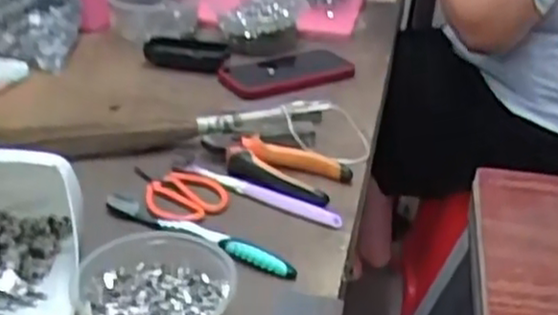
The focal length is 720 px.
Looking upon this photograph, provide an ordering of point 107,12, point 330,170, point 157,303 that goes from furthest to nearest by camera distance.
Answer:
point 107,12, point 330,170, point 157,303

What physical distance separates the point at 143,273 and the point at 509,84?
814 mm

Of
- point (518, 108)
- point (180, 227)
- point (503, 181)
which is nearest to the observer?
point (180, 227)

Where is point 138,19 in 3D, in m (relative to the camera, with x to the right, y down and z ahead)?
(-0.195, -0.191, 1.008)

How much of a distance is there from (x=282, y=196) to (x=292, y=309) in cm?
14.8

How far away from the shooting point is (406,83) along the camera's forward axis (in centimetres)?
118.5

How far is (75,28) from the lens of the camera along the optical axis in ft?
3.149

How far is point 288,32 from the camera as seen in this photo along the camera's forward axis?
1019 millimetres

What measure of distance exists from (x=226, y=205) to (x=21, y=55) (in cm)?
42.6

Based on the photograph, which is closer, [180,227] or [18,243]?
[18,243]

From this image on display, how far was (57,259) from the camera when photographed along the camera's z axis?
558 mm

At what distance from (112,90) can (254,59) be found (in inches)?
7.98

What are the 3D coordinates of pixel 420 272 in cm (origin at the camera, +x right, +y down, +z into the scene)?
(28.5, 23.1, 145.6)

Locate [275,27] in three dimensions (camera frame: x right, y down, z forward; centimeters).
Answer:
(-0.5, -18.0, 100.7)

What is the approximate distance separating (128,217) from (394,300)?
46.24 inches

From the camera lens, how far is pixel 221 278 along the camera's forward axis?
1.642ft

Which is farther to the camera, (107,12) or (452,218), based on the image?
(452,218)

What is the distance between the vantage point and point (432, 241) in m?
1.429

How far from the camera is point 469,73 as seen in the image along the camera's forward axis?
124.5 cm

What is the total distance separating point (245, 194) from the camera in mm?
668

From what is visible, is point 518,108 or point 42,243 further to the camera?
point 518,108

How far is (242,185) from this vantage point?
67.1cm

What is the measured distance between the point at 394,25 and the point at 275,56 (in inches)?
14.88
